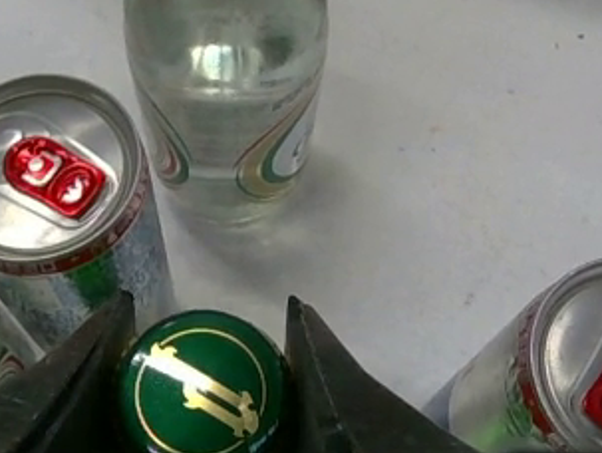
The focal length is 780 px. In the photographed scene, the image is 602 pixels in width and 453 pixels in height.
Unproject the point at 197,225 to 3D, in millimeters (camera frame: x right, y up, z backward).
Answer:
(-44, 0, -323)

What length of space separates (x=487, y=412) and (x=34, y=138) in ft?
0.425

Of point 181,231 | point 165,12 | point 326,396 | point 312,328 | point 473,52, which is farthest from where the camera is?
point 473,52

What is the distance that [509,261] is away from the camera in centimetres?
32.6

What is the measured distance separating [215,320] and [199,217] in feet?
0.665

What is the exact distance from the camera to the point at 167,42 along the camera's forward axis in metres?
0.223

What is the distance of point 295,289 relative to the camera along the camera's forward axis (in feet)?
1.033

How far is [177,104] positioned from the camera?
0.779ft

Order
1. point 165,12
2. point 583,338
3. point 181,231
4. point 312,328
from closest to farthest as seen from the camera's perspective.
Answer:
1. point 312,328
2. point 583,338
3. point 165,12
4. point 181,231

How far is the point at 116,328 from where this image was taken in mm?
126

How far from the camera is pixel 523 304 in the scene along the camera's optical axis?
0.318m

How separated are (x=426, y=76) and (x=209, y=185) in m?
0.131

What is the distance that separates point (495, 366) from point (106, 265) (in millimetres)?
98

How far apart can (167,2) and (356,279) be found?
14.5 centimetres

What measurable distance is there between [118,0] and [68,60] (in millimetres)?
41

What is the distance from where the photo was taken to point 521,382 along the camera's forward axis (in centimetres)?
17.5

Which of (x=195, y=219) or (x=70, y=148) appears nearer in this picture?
(x=70, y=148)

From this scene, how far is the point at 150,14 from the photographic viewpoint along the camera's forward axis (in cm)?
22.4

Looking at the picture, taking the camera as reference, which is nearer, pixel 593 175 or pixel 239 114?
pixel 239 114

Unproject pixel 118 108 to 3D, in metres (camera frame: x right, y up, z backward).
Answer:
(-0.046, 0.030, -0.193)

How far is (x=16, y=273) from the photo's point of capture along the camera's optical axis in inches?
7.05

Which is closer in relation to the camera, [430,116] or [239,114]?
[239,114]

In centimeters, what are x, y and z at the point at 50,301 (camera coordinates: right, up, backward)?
(-6.5, -1.9, -19.6)
